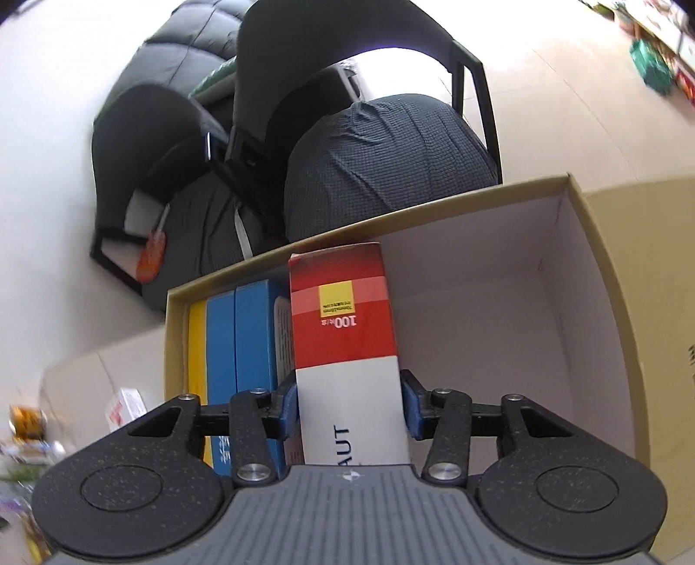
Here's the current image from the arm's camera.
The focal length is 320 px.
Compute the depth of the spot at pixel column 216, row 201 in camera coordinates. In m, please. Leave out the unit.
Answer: 0.825
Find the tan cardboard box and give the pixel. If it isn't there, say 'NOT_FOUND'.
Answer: column 608, row 278
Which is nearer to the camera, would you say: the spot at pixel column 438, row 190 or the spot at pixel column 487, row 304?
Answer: spot at pixel column 487, row 304
